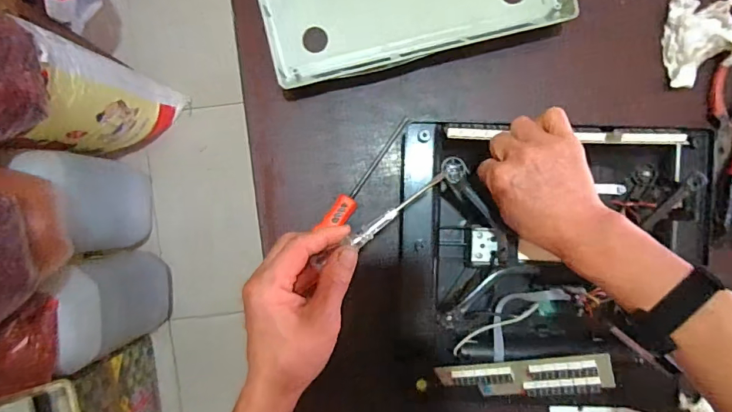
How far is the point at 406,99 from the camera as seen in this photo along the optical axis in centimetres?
55.2

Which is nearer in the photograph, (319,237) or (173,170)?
(319,237)

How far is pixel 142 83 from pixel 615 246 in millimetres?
1151

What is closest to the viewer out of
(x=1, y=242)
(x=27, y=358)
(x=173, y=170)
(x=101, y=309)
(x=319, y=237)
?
(x=319, y=237)

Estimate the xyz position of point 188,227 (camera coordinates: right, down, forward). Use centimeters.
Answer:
(-53.1, 6.6, 136.9)

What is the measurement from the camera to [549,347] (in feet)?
1.706

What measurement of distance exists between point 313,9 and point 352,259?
1.103ft

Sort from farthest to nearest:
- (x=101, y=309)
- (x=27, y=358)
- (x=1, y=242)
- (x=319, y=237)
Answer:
(x=101, y=309), (x=27, y=358), (x=1, y=242), (x=319, y=237)

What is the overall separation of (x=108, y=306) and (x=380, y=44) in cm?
81.1

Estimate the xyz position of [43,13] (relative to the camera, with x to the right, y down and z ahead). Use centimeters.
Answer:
(-69.3, -41.4, 101.2)

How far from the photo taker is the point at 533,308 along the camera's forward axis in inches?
19.82

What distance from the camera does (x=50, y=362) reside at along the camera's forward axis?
0.872 m

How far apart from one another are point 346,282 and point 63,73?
2.795 ft

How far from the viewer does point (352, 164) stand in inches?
21.69

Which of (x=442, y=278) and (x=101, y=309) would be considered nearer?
(x=442, y=278)

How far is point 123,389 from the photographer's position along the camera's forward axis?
3.710 ft

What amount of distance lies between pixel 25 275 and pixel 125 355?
479mm

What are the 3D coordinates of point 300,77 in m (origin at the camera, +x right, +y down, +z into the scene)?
(-0.074, -0.148, 0.532)

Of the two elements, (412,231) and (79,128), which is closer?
(412,231)

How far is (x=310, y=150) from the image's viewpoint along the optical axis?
1.822 feet

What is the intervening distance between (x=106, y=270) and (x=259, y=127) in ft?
2.387

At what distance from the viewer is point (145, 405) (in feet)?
3.951

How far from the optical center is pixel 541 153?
1.278 ft
